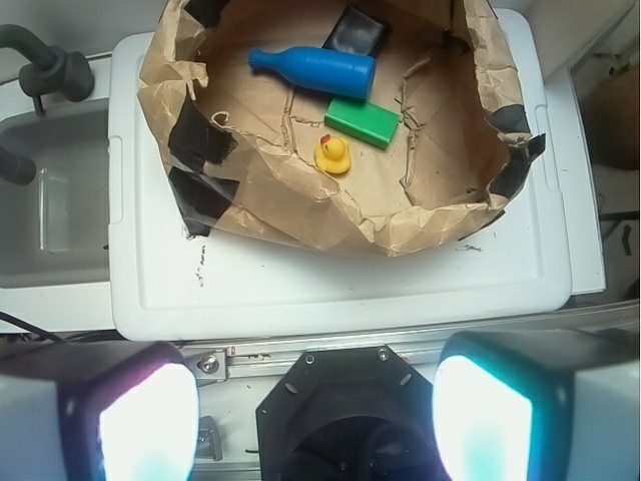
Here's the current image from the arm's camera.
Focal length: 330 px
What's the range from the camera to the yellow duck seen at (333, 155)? Roughly 27.9 centimeters.
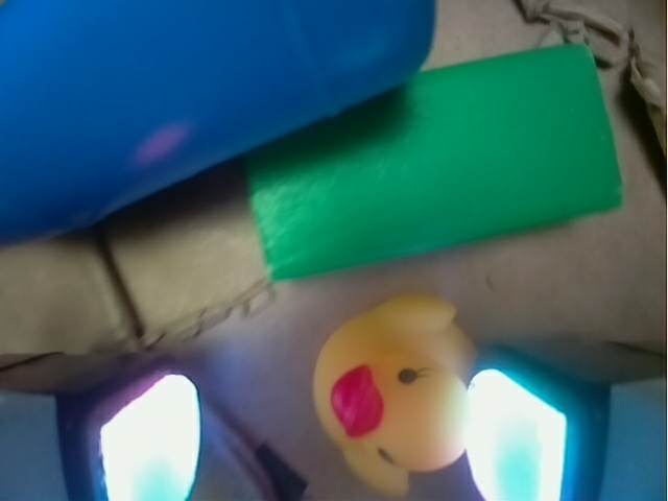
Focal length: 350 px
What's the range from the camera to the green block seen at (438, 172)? Roughly 5.5 centimeters.
